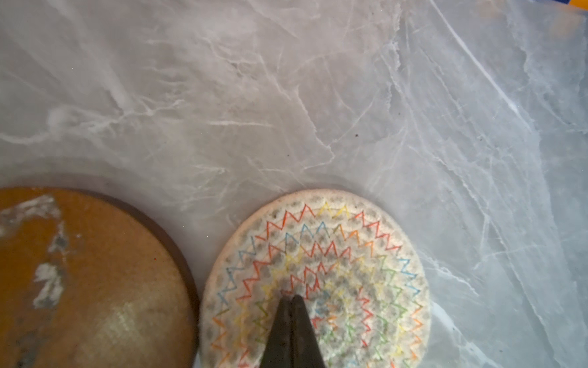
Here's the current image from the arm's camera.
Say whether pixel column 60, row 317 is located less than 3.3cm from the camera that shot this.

no

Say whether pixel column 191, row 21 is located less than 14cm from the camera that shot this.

yes

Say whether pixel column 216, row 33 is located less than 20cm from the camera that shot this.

yes

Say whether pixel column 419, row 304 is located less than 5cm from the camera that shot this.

no

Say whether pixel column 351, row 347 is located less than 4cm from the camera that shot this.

no

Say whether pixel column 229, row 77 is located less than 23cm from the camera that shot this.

yes

